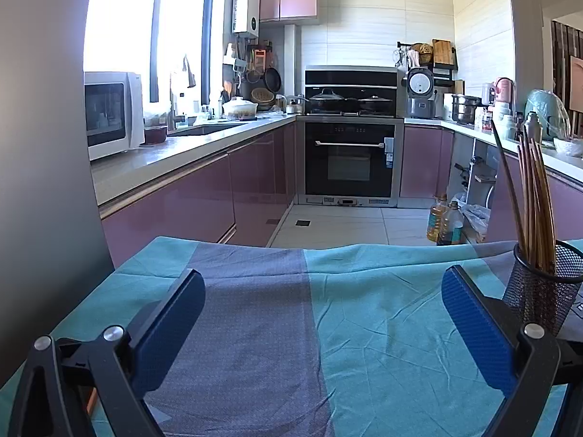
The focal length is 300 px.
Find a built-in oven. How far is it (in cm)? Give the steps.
Position in the image: (350, 159)
Edges: (299, 159), (401, 162)
Apparent span = sqrt((401 - 299)^2 + (162 - 159)^2) = 102 px
Actual span: about 87.9 cm
Distance from the camera = focal length * actual span / apparent span = 300 * 87.9 / 102 = 258.5 cm
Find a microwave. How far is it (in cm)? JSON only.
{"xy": [113, 94], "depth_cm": 65.4}
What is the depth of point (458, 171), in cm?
205.3
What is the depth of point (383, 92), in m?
2.651
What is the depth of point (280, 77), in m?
2.863
